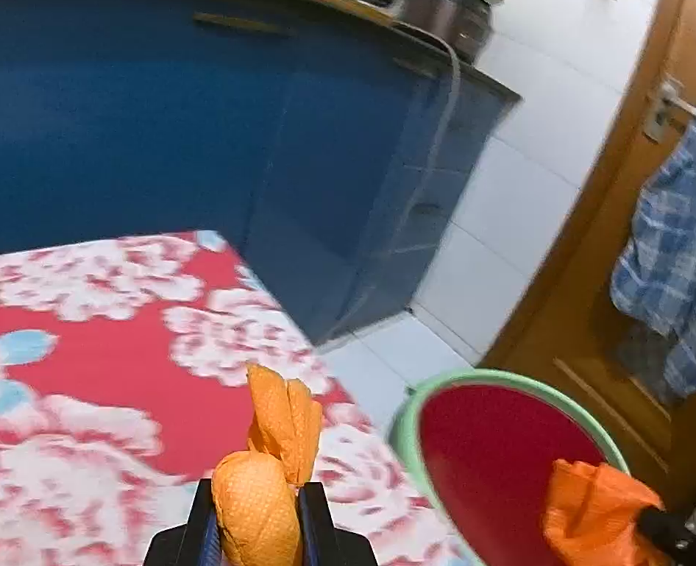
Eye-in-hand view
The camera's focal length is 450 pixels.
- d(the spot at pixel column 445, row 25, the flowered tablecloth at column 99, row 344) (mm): 1105
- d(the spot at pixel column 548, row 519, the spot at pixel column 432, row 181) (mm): 949
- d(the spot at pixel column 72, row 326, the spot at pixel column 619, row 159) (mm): 1177
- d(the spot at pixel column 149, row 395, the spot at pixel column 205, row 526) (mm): 164
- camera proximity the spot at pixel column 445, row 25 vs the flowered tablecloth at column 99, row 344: flowered tablecloth at column 99, row 344
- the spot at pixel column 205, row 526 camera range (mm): 83
